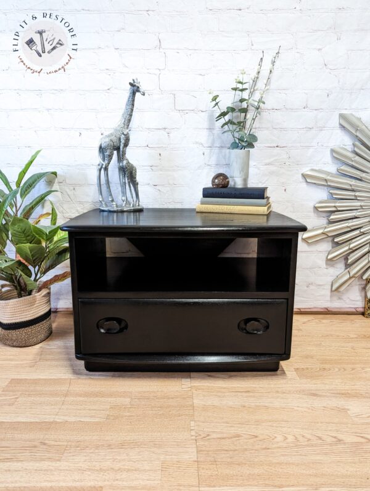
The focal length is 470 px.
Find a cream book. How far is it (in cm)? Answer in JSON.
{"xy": [234, 209], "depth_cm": 143.4}
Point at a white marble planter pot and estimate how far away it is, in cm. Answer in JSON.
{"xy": [238, 167], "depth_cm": 153.5}
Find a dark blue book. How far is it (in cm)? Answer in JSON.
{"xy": [235, 193], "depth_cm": 143.8}
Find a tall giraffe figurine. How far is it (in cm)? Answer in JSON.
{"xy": [123, 162], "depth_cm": 145.2}
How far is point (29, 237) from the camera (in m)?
1.35
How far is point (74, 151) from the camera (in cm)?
162.8
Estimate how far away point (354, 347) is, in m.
1.49
